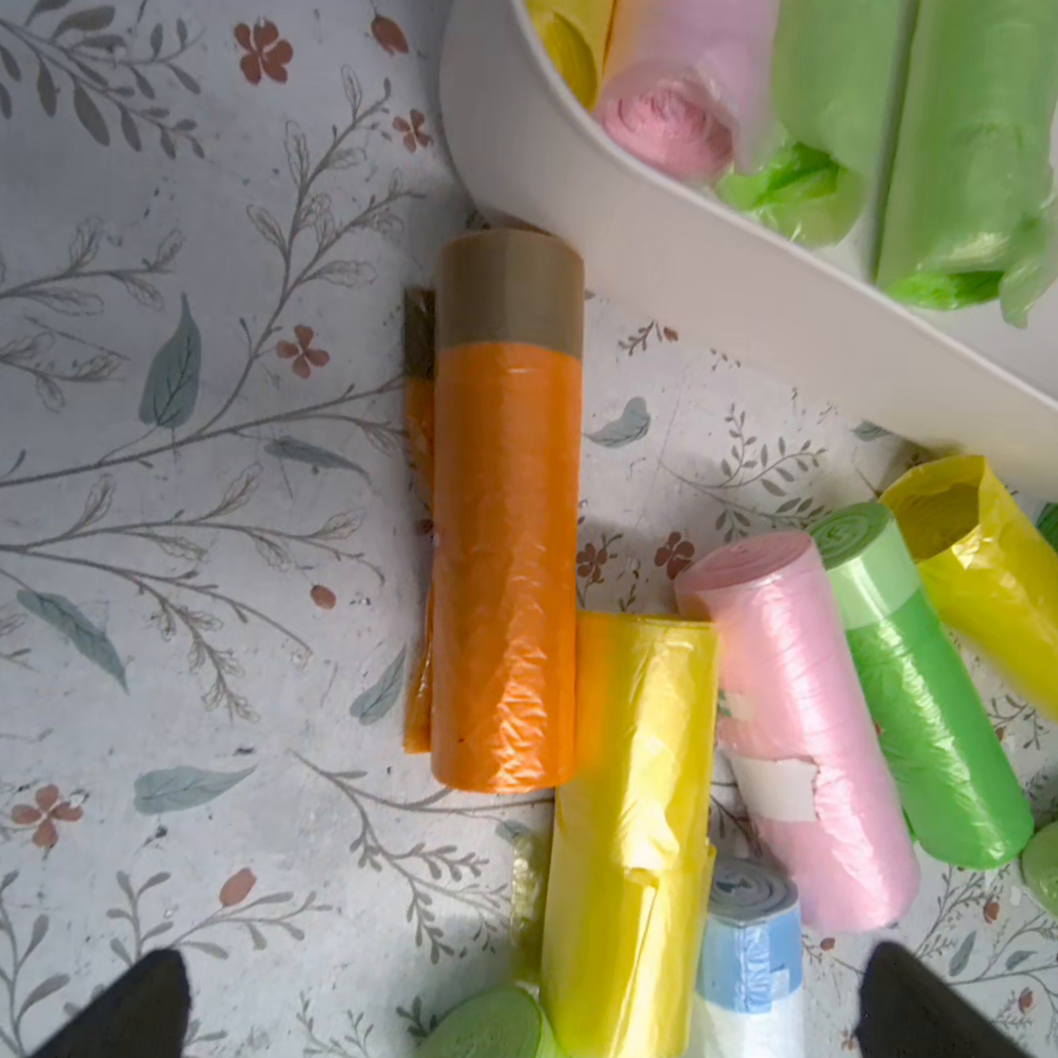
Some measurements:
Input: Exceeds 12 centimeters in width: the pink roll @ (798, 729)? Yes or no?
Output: no
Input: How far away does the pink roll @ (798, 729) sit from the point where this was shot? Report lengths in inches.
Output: About 8.8 inches from the camera.
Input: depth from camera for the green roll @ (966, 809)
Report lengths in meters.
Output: Looks like 0.265 meters.
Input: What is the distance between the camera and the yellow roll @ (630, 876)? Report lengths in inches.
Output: Its depth is about 7.8 inches.
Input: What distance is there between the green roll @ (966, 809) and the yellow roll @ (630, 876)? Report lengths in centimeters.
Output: Looks like 15.6 centimeters.
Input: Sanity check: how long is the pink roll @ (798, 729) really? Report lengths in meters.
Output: Looks like 0.135 meters.
